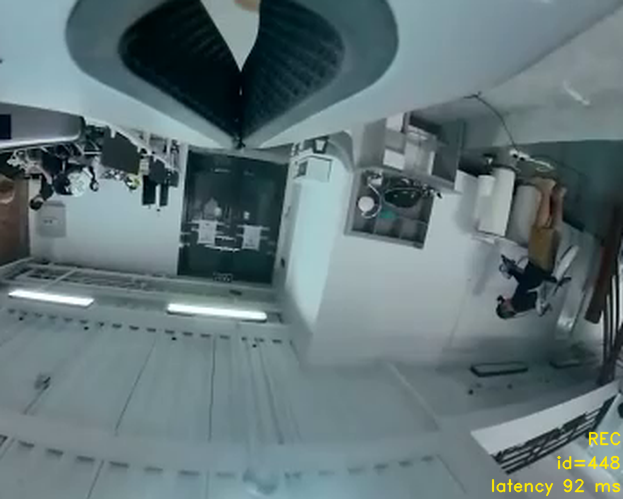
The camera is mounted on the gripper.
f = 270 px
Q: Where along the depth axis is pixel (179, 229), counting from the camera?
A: 498 centimeters
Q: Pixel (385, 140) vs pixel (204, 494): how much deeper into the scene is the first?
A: 114 centimeters
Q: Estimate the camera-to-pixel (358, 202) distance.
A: 281 centimeters
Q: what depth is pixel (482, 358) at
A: 417 centimeters
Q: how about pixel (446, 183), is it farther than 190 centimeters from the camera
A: yes
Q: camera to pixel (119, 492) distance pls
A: 106 centimeters
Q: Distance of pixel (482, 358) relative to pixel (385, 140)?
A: 388 centimeters
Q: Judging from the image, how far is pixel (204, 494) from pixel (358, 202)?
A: 282 centimeters
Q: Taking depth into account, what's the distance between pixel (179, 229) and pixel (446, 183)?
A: 455 centimeters
